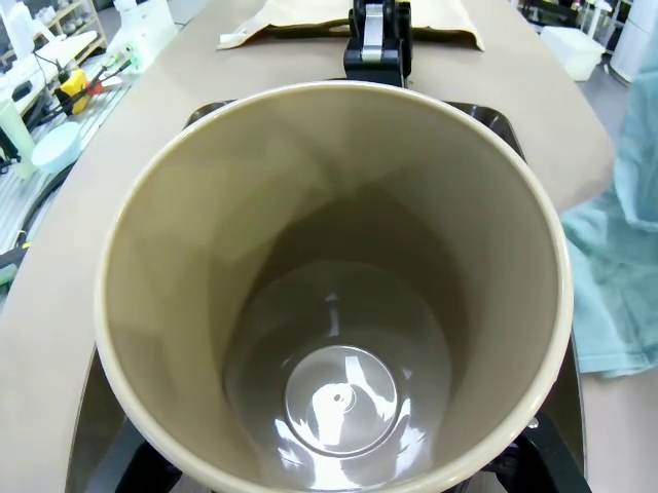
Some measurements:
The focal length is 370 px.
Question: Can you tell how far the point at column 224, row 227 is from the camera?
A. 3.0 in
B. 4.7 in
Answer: B.

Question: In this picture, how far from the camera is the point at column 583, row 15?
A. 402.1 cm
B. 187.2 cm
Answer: B.

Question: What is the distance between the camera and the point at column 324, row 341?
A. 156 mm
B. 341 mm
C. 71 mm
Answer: A.

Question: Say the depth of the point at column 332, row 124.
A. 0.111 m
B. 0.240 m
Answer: A.

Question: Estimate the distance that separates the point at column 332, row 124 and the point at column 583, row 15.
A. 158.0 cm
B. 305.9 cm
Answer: B.

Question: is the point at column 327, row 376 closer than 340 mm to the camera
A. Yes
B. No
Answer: A.

